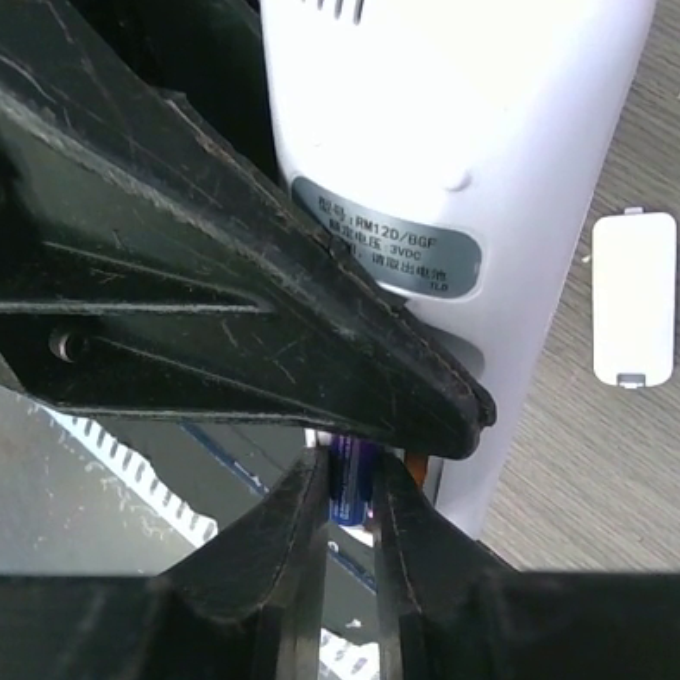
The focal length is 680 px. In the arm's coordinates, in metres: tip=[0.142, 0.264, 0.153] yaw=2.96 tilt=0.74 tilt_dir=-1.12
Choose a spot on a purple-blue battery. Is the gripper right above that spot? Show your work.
Purple-blue battery: at (352, 456)
Going straight down, the gripper lands at: (522, 339)
Gap right in the picture ≈ 0.007 m (measured in the arm's xy plane; from this camera angle, the point appears left of the landing spot)
Gap up in the picture ≈ 0.008 m (measured in the arm's xy plane; from this camera angle, the point appears below the landing spot)
Picture right, in the arm's axes = (cos(yaw), sin(yaw)) = (cos(2.96), sin(2.96)) = (-0.984, 0.181)
Picture up, in the arm's axes = (-sin(yaw), cos(yaw)) = (-0.181, -0.984)
Move = gap right × picture right + gap up × picture up = 0.007 × (-0.984, 0.181) + 0.008 × (-0.181, -0.984) = (-0.008, -0.007) m
New position = tip + move = (0.142, 0.264) + (-0.008, -0.007) = (0.134, 0.257) m
Length of the move = √((-0.008)² + (-0.007)²) = 0.011 m
Lined up (within 0.02 m)? 0.011 < 0.02, so yes
